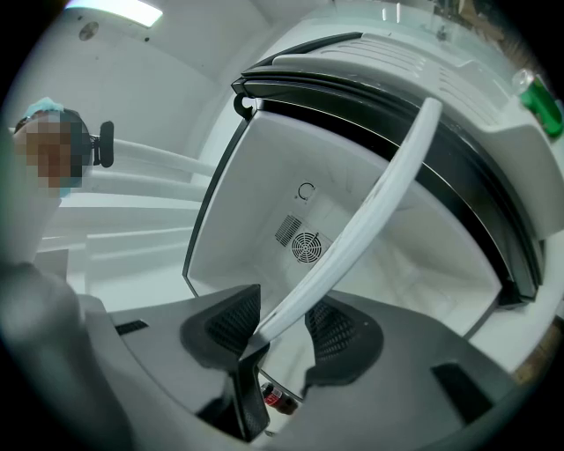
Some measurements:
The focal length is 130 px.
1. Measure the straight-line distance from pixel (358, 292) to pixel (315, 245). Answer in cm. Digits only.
16.7
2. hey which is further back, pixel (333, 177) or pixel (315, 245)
pixel (315, 245)
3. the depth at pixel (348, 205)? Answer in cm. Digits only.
29.7
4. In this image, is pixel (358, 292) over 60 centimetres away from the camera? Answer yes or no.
no
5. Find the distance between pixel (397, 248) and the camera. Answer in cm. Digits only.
24.6
